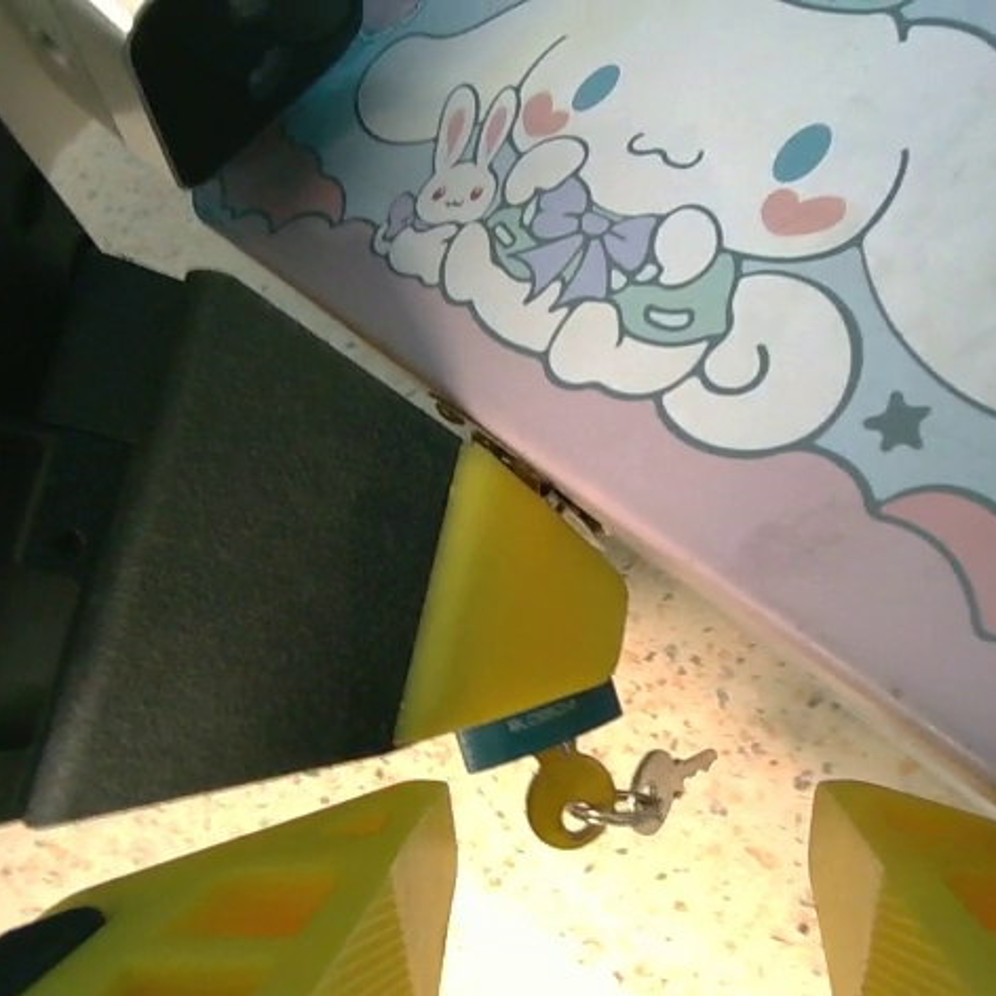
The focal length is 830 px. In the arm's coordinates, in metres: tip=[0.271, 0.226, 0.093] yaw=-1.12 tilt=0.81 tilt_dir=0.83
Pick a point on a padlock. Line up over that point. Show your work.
Padlock: at (543, 726)
Spot straight below the gripper: (780, 789)
Offset right in the image ≈ -0.019 m
Offset up in the image ≈ 0.011 m
Image right, in the arm's axes = (cos(yaw), sin(yaw)) = (cos(-1.12), sin(-1.12)) = (0.436, -0.900)
Image up, in the arm's axes = (-sin(yaw), cos(yaw)) = (0.900, 0.436)
Move = offset right × image right + offset up × image up = -0.019 × (0.436, -0.900) + 0.011 × (0.900, 0.436) = (0.002, 0.022) m
Target = tip + move = (0.271, 0.226) + (0.002, 0.022) = (0.273, 0.248) m
Length of the move = √(0.002² + 0.022²) = 0.022 m
Lined up already (within 0.02 m)? 0.022 ≥ 0.02, so no
